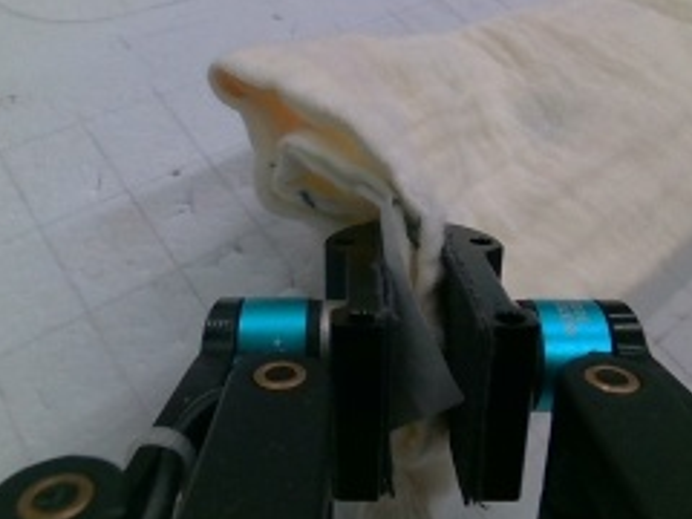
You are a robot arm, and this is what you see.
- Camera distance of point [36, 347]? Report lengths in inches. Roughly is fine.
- around 5 inches
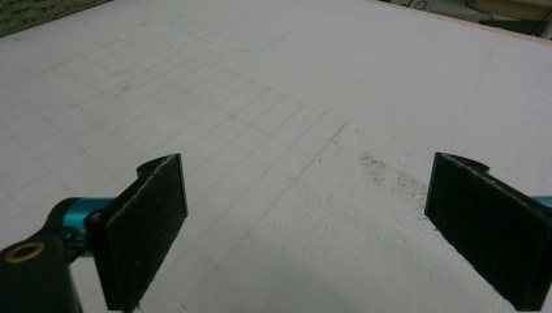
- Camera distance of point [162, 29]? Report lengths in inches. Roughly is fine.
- around 14 inches
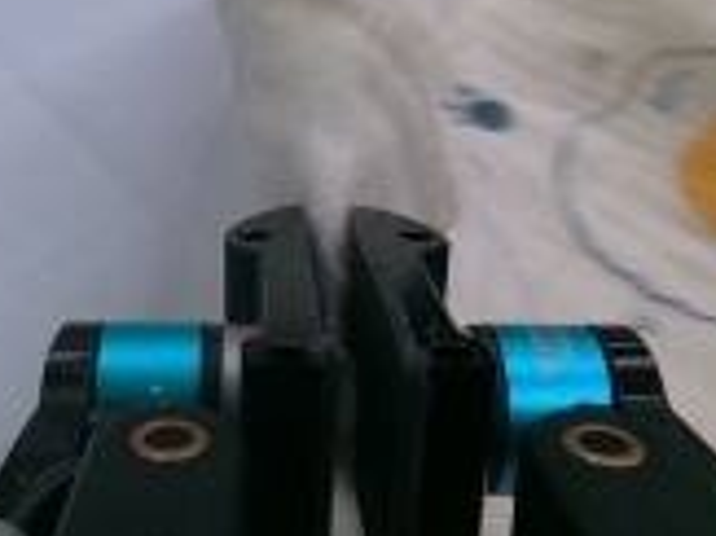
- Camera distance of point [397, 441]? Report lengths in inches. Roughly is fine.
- around 3 inches
